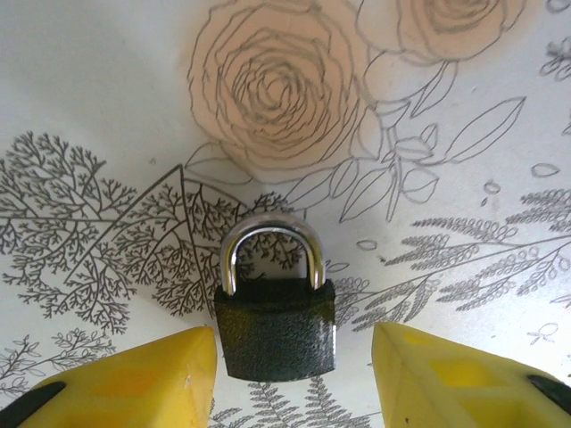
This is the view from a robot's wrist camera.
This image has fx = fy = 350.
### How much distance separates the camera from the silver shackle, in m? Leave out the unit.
0.086

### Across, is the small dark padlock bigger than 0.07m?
No.

